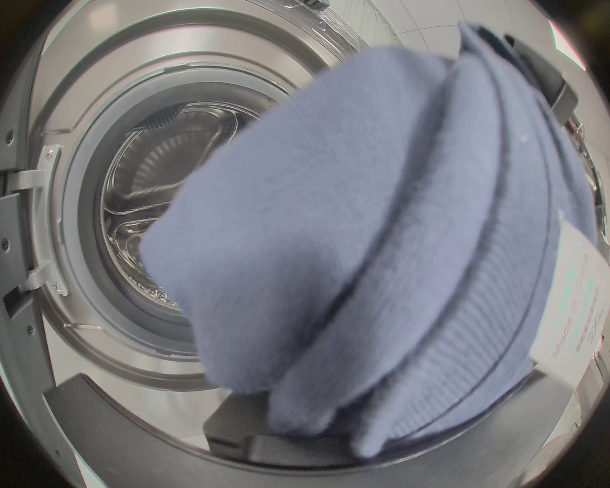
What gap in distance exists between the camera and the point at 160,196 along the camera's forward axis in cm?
29.3

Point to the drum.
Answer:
(147,184)

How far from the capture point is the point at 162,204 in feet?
0.981

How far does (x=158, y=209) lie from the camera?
11.77 inches

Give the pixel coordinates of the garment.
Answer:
[356,240]

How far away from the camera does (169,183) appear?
0.975 ft
